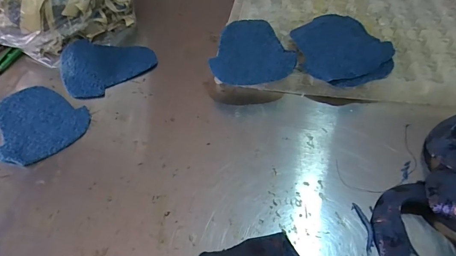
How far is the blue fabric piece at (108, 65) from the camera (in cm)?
53.4
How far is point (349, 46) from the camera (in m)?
0.492
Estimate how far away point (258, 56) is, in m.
0.495
